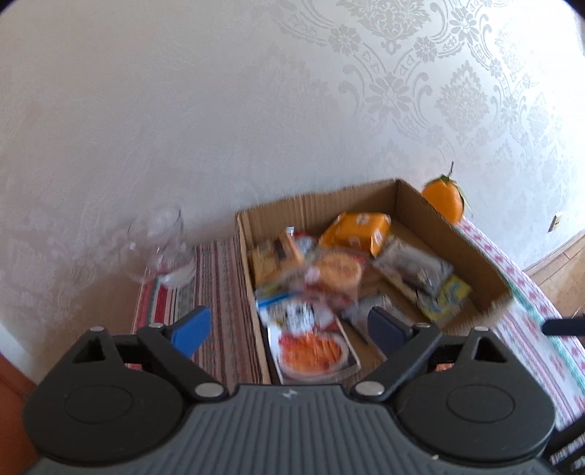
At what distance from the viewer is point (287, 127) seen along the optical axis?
1.161ft

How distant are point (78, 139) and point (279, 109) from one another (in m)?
0.291

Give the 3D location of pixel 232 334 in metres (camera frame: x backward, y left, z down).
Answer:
(-0.296, 0.065, 0.103)

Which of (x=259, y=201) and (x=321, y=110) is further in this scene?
(x=259, y=201)

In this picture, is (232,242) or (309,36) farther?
(232,242)

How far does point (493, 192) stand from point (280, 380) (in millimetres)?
657

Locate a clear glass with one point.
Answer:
[157, 249]

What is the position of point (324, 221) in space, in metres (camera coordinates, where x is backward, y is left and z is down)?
(-0.394, -0.050, -0.034)

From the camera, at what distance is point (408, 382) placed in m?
0.065

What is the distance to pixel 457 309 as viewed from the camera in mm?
247

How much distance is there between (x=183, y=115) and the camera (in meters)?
0.308

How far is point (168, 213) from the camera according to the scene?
34.2 centimetres

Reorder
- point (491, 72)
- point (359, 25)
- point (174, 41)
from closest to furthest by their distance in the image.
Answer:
point (174, 41)
point (359, 25)
point (491, 72)

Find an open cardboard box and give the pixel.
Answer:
(314, 203)

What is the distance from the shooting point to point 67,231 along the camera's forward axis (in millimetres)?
343

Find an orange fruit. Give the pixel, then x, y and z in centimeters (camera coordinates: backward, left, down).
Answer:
(442, 201), at (-37.6, -24.1, -6.8)

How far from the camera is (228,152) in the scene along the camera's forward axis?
35.5 cm

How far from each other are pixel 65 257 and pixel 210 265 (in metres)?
0.284

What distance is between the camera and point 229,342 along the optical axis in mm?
287

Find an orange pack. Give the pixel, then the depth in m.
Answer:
(356, 232), 0.337 m

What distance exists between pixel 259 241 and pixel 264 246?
3.9cm
